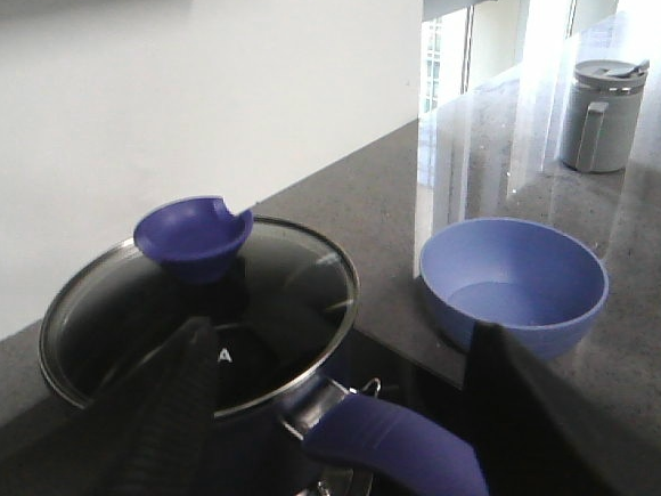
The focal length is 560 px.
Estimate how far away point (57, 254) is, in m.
0.513
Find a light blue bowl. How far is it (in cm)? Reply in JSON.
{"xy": [517, 274], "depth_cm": 52.7}
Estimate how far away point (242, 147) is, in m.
0.643
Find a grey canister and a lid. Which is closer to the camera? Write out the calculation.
Grey canister: pixel (606, 91), depth ≈ 68.0 cm
Lid: pixel (279, 308), depth ≈ 29.4 cm
Compare the depths: 29.4 < 68.0
Closer to the camera: lid
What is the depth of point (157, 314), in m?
0.298
